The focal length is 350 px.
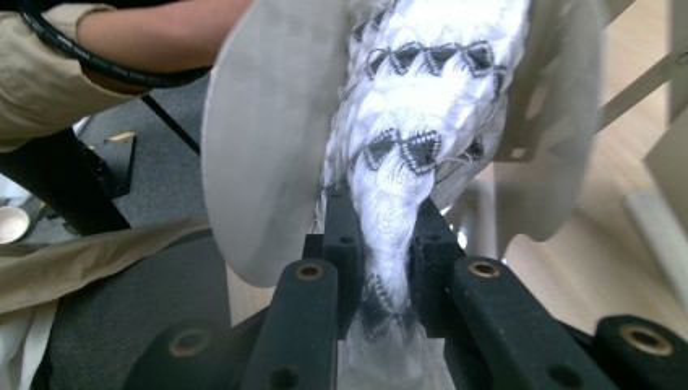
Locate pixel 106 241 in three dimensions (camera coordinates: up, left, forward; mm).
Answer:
(-47, 239, 353)

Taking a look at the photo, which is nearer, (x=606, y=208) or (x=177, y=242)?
(x=606, y=208)

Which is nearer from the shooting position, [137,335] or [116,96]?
[116,96]

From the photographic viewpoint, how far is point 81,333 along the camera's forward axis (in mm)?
284

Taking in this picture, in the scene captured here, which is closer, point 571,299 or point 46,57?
point 571,299

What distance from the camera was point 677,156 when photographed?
184 millimetres

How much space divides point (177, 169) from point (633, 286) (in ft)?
4.393

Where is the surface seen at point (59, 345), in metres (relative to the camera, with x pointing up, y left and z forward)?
(-0.120, 0.226, 0.279)

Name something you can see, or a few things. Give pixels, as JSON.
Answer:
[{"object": "cloth", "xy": [406, 122]}]

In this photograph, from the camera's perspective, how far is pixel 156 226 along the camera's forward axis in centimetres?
40.8

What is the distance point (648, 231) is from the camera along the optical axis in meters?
0.206

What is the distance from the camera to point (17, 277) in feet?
0.917

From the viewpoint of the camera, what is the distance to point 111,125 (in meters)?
1.518

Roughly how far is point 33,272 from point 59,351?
2.73 inches

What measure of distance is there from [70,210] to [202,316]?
0.240 meters

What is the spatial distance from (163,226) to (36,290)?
5.45 inches

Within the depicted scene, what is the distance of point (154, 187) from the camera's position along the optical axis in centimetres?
124.9

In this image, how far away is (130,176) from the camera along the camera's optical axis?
4.256 ft
